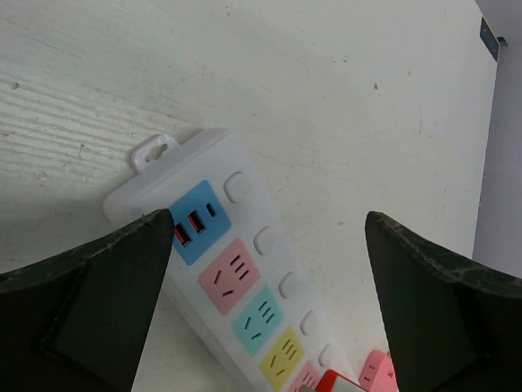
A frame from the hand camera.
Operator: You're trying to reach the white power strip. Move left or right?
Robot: left
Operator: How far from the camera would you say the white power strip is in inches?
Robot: 8.2
